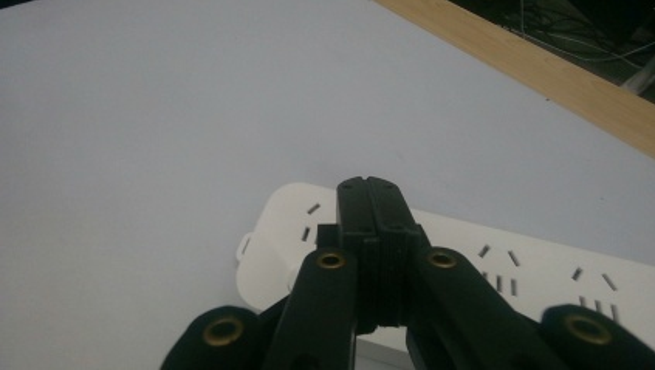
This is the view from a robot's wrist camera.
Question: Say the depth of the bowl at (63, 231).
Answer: I can't tell, because I don't see any bowl.

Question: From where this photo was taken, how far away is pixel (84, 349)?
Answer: The estimated depth of pixel (84, 349) from the camera is 159 mm.

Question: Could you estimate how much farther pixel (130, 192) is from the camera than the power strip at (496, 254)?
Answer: The depth gap between the power strip at (496, 254) and the farther pixel (130, 192) is 51 mm.

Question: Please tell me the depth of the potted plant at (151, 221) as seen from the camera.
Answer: This photo doesn't show any potted plant.

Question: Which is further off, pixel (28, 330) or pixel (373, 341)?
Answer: Between pixel (373, 341) and pixel (28, 330), the one that lies farther from the camera is pixel (28, 330).

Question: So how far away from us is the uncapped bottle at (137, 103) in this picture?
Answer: I don't see an uncapped bottle.

